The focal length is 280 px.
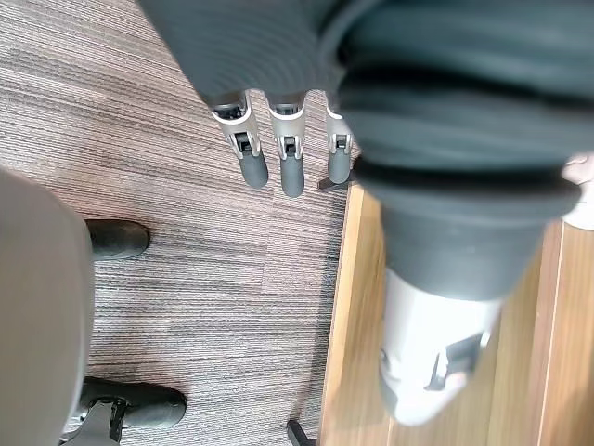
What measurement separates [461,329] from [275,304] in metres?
0.538

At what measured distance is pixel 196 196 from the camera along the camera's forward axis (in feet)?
1.663

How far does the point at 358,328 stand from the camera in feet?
1.745

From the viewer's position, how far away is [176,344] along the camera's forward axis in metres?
0.505

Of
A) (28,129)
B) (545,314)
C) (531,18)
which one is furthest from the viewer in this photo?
(28,129)

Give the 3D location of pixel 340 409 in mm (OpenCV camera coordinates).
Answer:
(66, 332, 521)

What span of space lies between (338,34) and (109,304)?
1.806ft

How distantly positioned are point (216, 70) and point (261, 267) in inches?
19.91

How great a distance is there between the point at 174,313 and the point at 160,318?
24 millimetres

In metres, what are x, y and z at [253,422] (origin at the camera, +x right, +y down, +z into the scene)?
(-0.103, 0.386, 0.565)

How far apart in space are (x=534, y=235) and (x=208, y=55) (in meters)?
0.080

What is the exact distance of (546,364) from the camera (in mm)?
232

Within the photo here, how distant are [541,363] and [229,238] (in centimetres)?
46.5

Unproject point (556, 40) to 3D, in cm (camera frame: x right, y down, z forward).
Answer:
(3.3, -2.5, 3.6)

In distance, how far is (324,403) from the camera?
1.740ft

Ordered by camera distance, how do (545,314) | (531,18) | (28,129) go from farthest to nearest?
(28,129) > (545,314) > (531,18)

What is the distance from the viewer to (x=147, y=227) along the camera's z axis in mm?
480

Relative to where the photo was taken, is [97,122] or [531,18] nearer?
[531,18]

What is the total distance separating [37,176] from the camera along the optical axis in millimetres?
420

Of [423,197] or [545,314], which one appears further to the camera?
[545,314]

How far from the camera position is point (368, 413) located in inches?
21.31

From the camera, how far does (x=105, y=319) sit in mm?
460
